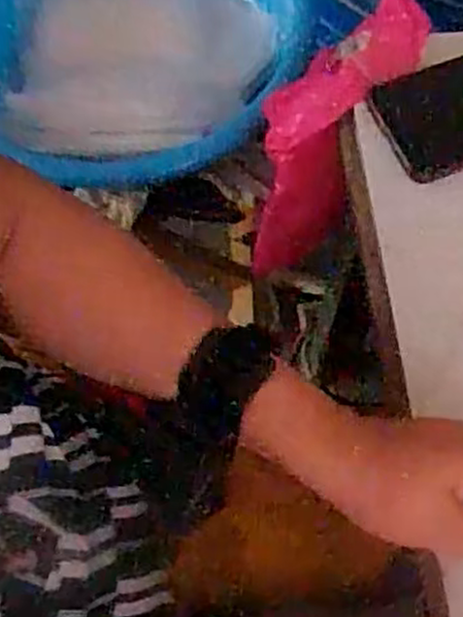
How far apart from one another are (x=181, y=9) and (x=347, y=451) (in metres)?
0.547

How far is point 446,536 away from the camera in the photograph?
34.1 centimetres

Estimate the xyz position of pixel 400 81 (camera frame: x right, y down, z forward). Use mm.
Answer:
(112, -150, 497)

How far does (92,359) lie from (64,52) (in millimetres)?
476

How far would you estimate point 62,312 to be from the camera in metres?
0.359

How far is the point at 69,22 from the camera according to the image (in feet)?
2.466

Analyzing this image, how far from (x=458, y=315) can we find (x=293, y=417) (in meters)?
0.145

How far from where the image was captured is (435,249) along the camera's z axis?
0.464 m

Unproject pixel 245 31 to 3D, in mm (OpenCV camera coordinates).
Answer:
(14, -271, 740)

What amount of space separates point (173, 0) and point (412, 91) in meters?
0.351

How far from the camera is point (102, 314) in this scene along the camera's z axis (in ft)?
1.187

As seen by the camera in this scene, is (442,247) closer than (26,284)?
No

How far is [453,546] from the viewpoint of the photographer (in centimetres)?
34.2

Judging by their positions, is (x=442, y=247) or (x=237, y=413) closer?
(x=237, y=413)

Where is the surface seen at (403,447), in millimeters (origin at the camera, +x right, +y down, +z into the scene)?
(80, 65, 350)

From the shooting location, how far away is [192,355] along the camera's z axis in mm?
364

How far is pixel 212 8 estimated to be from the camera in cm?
74.2

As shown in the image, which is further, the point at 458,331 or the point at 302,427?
the point at 458,331

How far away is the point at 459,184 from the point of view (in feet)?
1.562

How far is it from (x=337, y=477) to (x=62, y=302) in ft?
0.497

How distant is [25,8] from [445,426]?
23.64 inches
